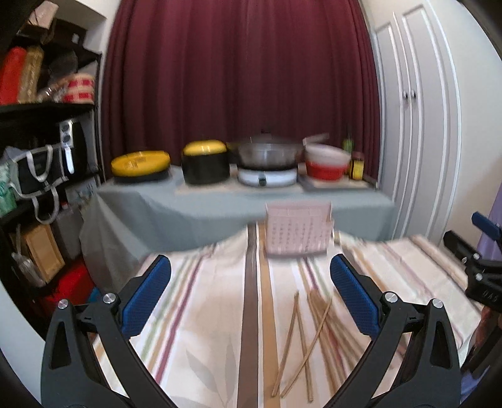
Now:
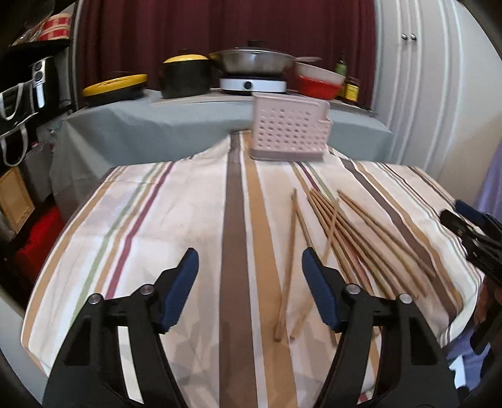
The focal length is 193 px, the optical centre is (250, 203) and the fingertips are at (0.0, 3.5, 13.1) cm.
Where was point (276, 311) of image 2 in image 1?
[274, 380]
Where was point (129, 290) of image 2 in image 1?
[176, 371]
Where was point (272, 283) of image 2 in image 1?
[273, 363]
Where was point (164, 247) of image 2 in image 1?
[201, 339]
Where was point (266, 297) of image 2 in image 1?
[268, 371]
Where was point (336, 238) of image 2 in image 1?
[323, 332]
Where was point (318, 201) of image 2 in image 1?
[315, 301]
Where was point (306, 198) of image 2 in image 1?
[306, 298]
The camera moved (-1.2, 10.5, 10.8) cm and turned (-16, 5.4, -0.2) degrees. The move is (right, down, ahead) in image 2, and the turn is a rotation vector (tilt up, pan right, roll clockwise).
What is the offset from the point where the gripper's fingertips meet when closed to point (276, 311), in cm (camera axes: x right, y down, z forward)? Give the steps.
Same point in image 1: (274, 380)
Lens distortion: too large to triangulate
Depth by eye ~ 16.6 cm
Right of the camera ~ 2.6 cm
Down from the camera ~ 10.6 cm
From the fingertips = (right, down, depth) - fingertips = (2.6, 10.6, 16.6) - (0.0, 3.5, 13.1) = (2.6, 7.1, 3.5) cm
Between the fingers? no
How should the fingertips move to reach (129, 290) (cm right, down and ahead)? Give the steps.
Same point in image 1: (176, 371)
Lens distortion: large, but it mostly cancels out here
With the camera's turn undone = (176, 371) rotated by (16, -5.4, 0.2) degrees = (169, 297)
Shift in x = 169 - 129 = 40 px
Pixels from centre = 169 - 250 = -81 px
Depth = (focal length * move right - pixels from centre * move ahead) / shift = (193 * (-1.2) - (-81) * 10.8) / 40 = (-231.6 - (-874.8)) / 40 = 643.2 / 40 = 16.1 cm
Right of the camera ~ -13.0 cm
Down from the camera ~ 9.4 cm
From the fingertips = (right, down, depth) - fingertips = (-13.0, 9.4, 16.1) - (0.0, 3.5, 13.1) = (-13.0, 5.9, 3.0) cm
Between the fingers? no
